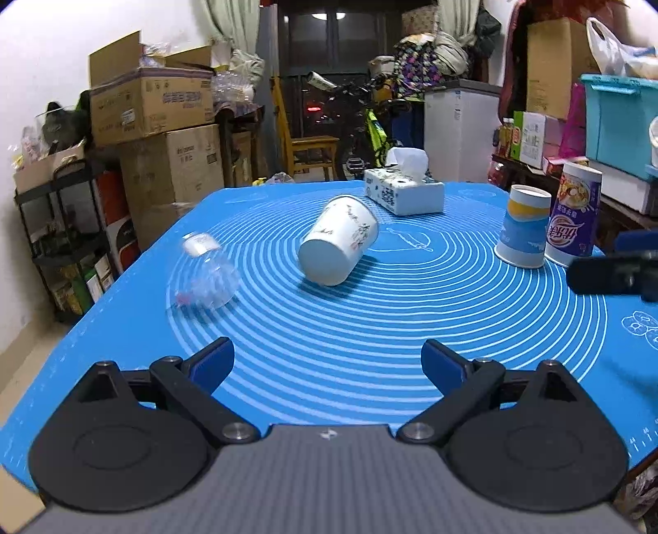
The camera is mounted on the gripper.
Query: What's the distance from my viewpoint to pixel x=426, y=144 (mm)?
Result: 1872 millimeters
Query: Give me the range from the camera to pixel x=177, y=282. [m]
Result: 0.300 meters
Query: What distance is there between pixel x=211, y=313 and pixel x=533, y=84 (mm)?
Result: 1351 millimeters
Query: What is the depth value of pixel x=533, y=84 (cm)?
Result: 86.0 centimeters
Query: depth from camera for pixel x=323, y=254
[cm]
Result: 27.0 centimeters
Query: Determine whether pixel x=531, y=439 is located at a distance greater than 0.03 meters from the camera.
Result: Yes
